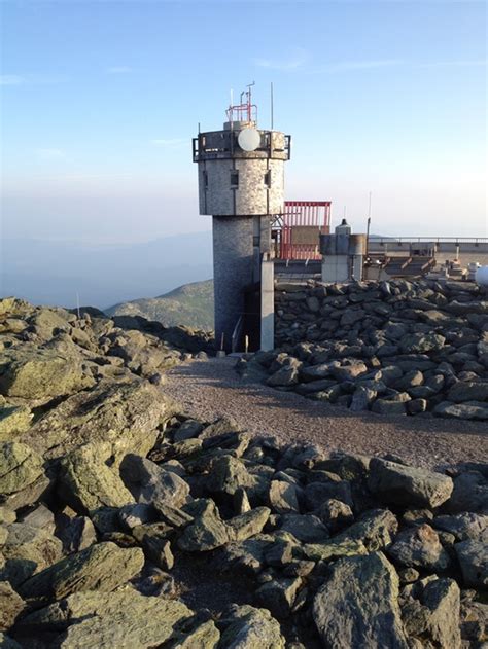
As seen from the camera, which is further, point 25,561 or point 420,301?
point 420,301

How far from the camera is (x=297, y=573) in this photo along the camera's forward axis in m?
9.12

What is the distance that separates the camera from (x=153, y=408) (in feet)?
51.5

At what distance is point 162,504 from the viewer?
35.4 ft

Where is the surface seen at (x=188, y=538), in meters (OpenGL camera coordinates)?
(-0.92, -3.56, -9.97)

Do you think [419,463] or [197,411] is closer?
[419,463]

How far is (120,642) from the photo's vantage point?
7.27 meters

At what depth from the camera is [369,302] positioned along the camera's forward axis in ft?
83.3

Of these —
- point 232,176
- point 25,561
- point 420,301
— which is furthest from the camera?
point 232,176

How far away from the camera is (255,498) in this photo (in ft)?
40.4

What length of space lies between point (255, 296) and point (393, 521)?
22.8 m

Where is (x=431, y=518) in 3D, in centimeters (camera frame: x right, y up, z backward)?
(364, -377, -1159)

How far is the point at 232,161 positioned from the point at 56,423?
2142 centimetres

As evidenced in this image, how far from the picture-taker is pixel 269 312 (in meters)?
27.9

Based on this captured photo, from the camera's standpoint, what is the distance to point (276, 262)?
31.3m

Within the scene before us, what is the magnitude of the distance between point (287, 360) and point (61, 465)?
11.3 metres

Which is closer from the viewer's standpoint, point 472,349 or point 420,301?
point 472,349

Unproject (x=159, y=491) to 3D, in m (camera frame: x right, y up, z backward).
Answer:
(-1.70, -3.34, -12.01)

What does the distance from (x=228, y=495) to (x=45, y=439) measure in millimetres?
4421

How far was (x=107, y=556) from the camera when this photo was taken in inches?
354

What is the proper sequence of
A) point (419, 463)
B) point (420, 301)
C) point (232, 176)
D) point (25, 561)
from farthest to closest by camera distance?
1. point (232, 176)
2. point (420, 301)
3. point (419, 463)
4. point (25, 561)

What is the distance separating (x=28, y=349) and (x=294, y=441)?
8.03 meters

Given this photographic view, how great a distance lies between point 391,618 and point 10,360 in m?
11.6
